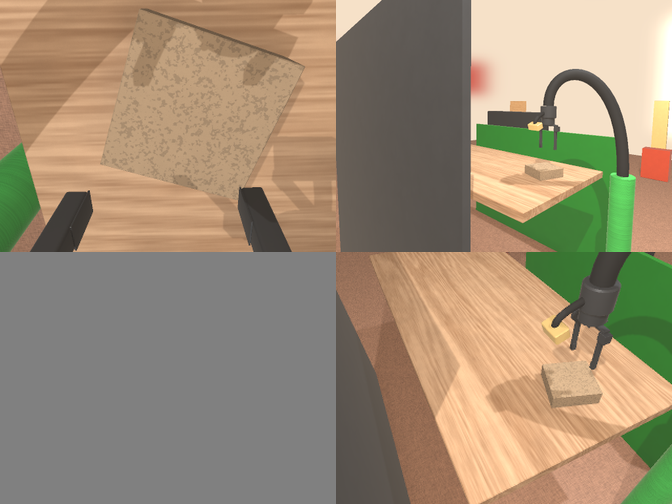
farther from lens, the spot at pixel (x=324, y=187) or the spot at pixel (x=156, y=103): spot at pixel (x=324, y=187)
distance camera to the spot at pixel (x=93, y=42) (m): 0.192
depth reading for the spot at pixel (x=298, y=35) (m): 0.180
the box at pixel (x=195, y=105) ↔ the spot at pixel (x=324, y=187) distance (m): 0.168
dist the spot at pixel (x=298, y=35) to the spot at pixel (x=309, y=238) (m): 0.215
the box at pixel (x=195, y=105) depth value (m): 0.170
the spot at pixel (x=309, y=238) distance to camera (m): 0.271
